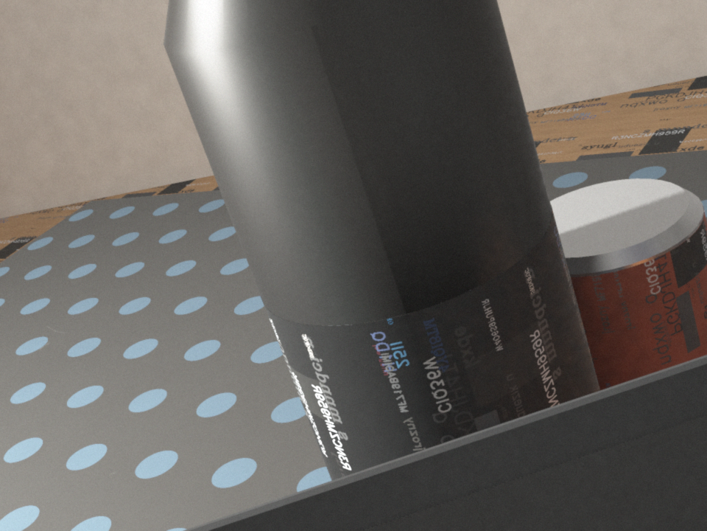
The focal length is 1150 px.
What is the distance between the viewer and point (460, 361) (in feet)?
0.989

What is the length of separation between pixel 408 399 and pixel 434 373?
0.011 meters

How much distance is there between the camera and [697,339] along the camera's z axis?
37.8 centimetres

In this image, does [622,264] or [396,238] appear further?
[622,264]

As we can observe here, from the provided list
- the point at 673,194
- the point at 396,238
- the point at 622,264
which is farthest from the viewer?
the point at 673,194

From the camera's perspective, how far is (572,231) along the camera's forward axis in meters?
0.387

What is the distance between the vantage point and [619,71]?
292.3 centimetres

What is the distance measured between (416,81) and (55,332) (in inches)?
22.36

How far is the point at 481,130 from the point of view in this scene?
0.288m

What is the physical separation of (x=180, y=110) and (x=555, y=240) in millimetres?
3105

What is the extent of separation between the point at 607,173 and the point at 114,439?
0.351 m

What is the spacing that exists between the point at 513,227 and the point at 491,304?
21 millimetres

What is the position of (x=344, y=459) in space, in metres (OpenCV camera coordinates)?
(-0.003, 0.056, 0.330)

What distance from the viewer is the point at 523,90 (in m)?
3.020

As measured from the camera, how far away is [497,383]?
0.307 meters

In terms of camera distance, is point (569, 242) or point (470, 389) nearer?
point (470, 389)

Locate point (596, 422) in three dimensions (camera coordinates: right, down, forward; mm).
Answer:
(41, 26, 193)

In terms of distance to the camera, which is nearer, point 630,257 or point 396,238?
point 396,238

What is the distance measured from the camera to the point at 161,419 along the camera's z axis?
62.7 cm

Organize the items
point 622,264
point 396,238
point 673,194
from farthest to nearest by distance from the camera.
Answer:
point 673,194 → point 622,264 → point 396,238

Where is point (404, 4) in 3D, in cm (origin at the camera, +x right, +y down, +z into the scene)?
(1.2, -6.1, 26.8)

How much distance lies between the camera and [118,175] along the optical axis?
351.1 cm

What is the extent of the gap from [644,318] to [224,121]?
16.0 centimetres
